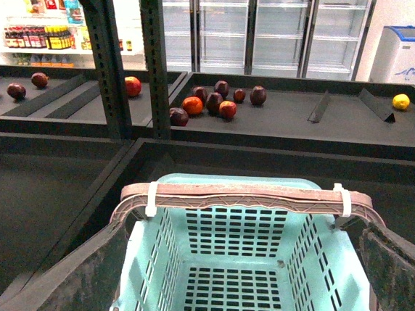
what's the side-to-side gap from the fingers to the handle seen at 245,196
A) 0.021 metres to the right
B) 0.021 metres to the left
A) 0.021 metres to the right
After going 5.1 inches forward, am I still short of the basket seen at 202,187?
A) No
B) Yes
B) Yes
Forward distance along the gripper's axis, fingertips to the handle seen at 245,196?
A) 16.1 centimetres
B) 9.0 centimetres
A) 16.1 centimetres
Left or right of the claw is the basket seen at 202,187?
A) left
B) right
A) left
